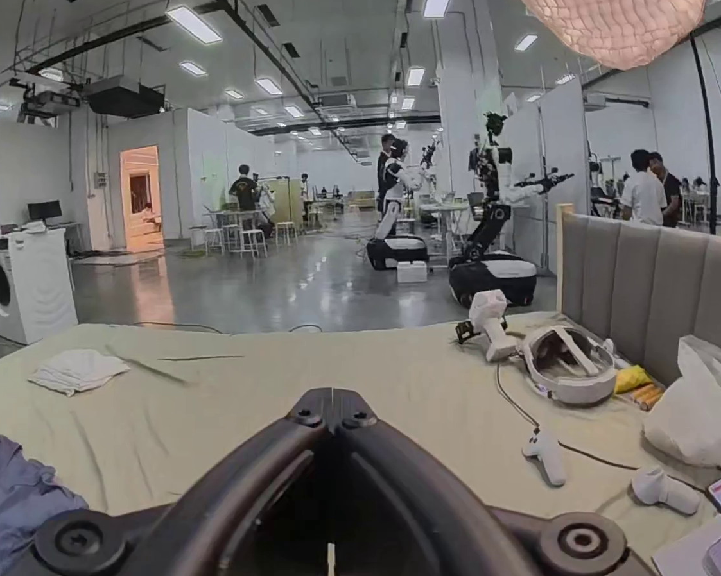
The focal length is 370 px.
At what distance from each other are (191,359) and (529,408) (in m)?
0.926

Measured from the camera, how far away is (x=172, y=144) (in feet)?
21.752

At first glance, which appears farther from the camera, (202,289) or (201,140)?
(201,140)

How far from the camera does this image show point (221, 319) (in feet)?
9.486

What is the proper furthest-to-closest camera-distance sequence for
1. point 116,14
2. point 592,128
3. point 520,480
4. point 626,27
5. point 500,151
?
point 592,128
point 116,14
point 500,151
point 626,27
point 520,480

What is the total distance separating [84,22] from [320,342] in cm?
849.6

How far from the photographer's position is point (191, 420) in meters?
0.718

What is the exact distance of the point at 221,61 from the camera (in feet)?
23.587

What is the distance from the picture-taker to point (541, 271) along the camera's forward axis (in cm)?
353.7

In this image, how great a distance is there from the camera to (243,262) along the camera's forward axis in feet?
17.456

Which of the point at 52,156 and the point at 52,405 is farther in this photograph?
the point at 52,156

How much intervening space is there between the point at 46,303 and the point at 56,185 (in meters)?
6.079

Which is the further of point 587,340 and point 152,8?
point 152,8

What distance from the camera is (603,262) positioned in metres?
0.905

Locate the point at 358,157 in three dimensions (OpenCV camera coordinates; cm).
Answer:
(-2.4, -297.8, 797.4)

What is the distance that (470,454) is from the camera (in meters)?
0.613

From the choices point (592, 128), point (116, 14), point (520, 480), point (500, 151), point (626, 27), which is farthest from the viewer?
point (592, 128)

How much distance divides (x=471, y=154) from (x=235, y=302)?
99.39 inches

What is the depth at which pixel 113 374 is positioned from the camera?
2.859 ft

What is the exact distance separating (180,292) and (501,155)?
349.8cm

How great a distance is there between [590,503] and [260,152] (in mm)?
8396

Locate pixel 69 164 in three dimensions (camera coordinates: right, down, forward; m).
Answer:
(-6.575, -2.555, 6.113)

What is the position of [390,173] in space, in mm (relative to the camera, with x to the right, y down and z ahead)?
(355, -1325, 4094)
